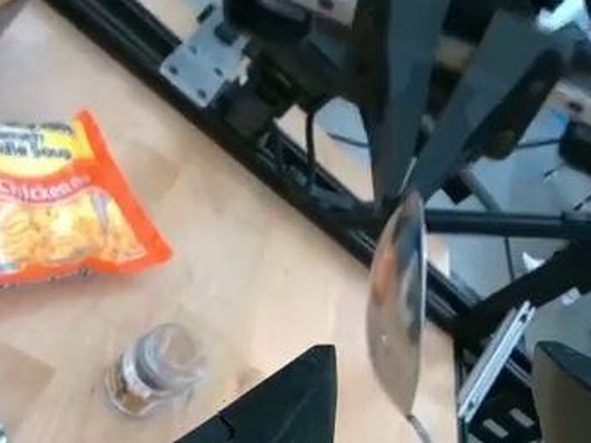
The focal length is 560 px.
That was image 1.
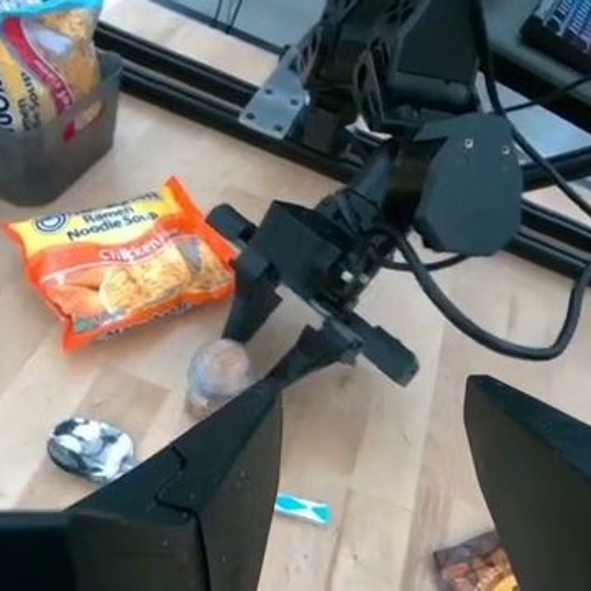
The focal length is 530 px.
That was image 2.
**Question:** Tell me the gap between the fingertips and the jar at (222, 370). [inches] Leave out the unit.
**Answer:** 9.0

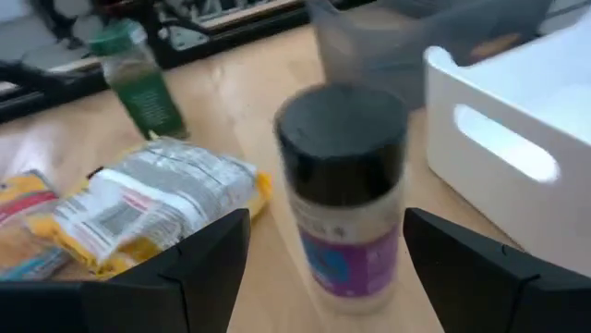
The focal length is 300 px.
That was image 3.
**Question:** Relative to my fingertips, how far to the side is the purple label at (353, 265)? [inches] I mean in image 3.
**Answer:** 0.5 right

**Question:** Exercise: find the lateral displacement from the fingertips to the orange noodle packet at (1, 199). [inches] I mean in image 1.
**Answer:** 8.6 left

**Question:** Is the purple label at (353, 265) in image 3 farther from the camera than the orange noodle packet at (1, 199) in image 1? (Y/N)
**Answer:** N

